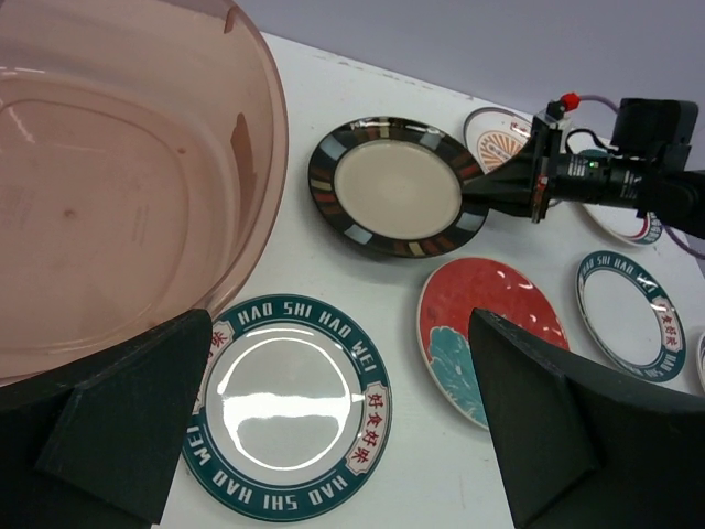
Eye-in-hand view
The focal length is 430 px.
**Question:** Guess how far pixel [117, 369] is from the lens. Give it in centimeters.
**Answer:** Approx. 9 centimeters.

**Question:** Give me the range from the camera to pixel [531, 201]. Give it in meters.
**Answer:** Approx. 0.49 meters.

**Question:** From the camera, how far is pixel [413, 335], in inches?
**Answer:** Approx. 19 inches.

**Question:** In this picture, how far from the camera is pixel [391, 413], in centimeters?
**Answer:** Approx. 42 centimeters.

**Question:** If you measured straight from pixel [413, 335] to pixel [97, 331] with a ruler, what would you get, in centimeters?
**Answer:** Approx. 31 centimeters.

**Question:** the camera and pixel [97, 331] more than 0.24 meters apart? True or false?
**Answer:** True.

